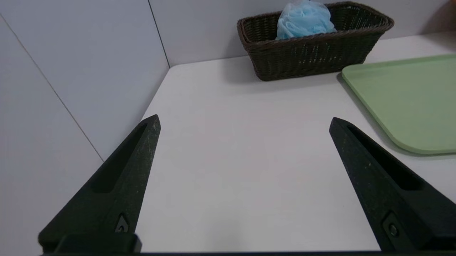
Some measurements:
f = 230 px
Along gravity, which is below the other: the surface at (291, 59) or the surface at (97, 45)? the surface at (291, 59)
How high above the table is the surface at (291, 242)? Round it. 0 cm
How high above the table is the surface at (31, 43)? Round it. 20 cm
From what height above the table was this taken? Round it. 25 cm
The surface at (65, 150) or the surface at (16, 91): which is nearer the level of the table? the surface at (65, 150)
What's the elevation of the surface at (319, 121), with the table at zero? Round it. 0 cm
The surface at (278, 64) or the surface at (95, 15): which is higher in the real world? the surface at (95, 15)
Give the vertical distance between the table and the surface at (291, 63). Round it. 4 cm
